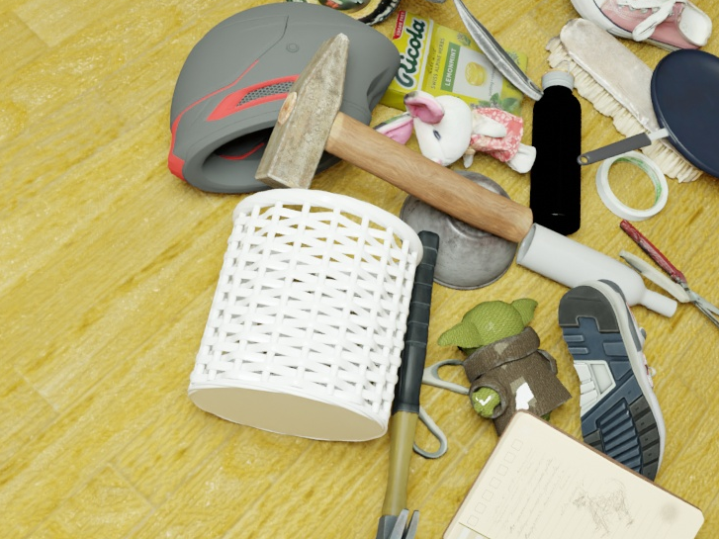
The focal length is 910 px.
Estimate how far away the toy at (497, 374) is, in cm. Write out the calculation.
Opposite edges: (424, 381), (539, 338)
Real span parallel to the image plane ≈ 13.0 cm
Span in pixels = √((539 − 424)² + (381 − 338)²) = 123 px
Distance from the camera = focal length × real span ÷ span in pixels = 910 × 13.0 ÷ 123 = 96.2 cm
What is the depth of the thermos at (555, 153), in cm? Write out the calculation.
Opposite edges: (558, 70), (554, 231)
Real span parallel to the image plane ≈ 19.9 cm
Span in pixels = √((558 − 554)² + (231 − 70)²) = 161 px
Distance from the camera = focal length × real span ÷ span in pixels = 910 × 19.9 ÷ 161 = 112.5 cm
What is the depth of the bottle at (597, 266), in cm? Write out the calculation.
Opposite edges: (522, 241), (676, 310)
Real span parallel to the image plane ≈ 19.8 cm
Span in pixels = √((676 − 522)² + (310 − 241)²) = 169 px
Distance from the camera = focal length × real span ÷ span in pixels = 910 × 19.8 ÷ 169 = 106.6 cm
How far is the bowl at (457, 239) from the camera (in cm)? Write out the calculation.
Opposite edges: (455, 171), (507, 270)
Real span parallel to the image plane ≈ 12.7 cm
Span in pixels = √((507 − 455)² + (270 − 171)²) = 112 px
Distance from the camera = focal length × real span ÷ span in pixels = 910 × 12.7 ÷ 112 = 103.2 cm
